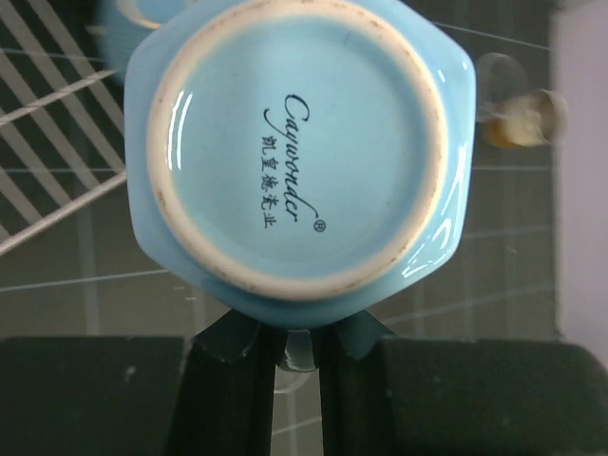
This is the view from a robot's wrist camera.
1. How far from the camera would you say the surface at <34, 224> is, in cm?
34.8
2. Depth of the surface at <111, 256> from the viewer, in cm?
37.9
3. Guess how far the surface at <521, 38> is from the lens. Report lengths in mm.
678
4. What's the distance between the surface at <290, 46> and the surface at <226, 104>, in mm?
15
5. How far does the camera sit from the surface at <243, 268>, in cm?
7.1
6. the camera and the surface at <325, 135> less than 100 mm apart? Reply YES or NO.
YES.
